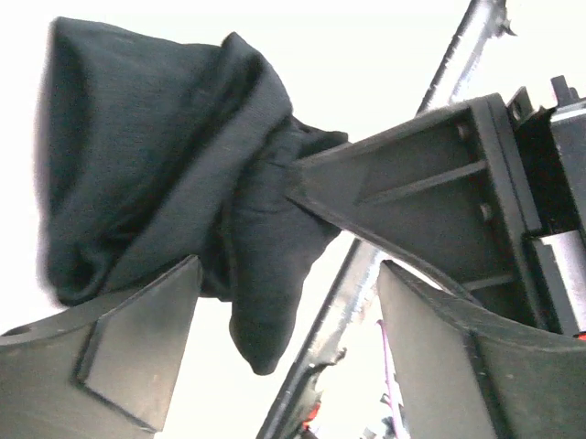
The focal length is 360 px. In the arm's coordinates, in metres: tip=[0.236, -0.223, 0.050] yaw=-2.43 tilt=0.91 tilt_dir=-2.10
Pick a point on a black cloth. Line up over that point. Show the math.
Black cloth: at (174, 139)
Going straight down, the gripper lands at: (280, 269)
Gap right in the image: about -0.019 m
Gap up in the image: about 0.056 m
Image right, in the arm's axes = (cos(yaw), sin(yaw)) = (cos(-2.43), sin(-2.43)) = (-0.757, -0.653)
Image up, in the arm's axes = (-sin(yaw), cos(yaw)) = (0.653, -0.757)
Move = gap right * image right + gap up * image up = -0.019 * (-0.757, -0.653) + 0.056 * (0.653, -0.757) = (0.051, -0.030) m
Goal = tip + move = (0.236, -0.223) + (0.051, -0.030) = (0.287, -0.253) m
Distance to move = sqrt(0.051^2 + (-0.030)^2) = 0.059 m
Lined up already (within 0.02 m)? 0.059 >= 0.02, so no
